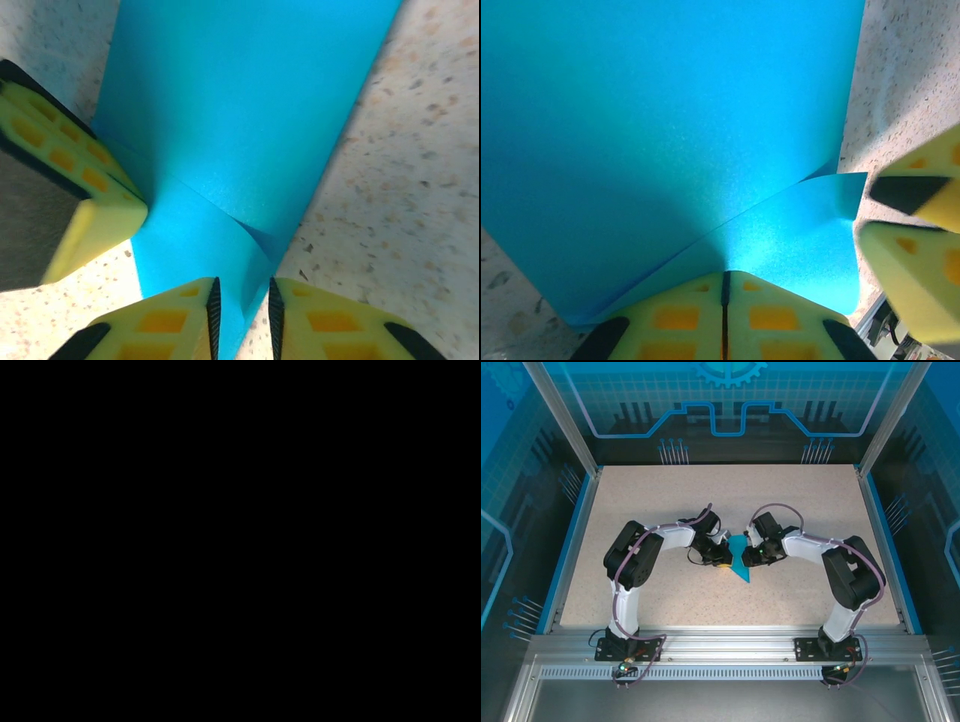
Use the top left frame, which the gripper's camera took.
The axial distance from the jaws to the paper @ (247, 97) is 0.036 m.
